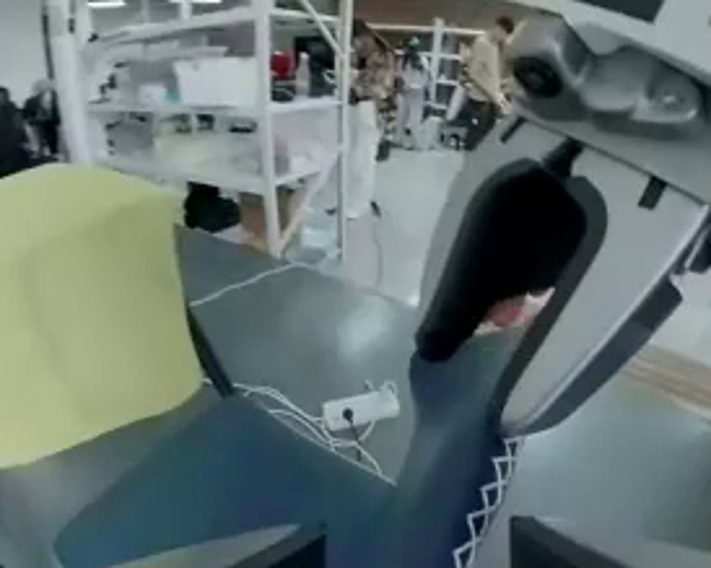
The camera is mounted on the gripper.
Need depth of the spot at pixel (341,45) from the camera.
About 195.9 centimetres from the camera.
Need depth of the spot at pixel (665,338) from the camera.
About 193.5 centimetres from the camera.
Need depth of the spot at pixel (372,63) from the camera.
About 264.1 centimetres from the camera.
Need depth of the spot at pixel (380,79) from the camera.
About 270.3 centimetres from the camera.
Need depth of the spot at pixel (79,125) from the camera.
About 274.7 centimetres from the camera.
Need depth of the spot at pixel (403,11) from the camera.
About 602.1 centimetres from the camera.
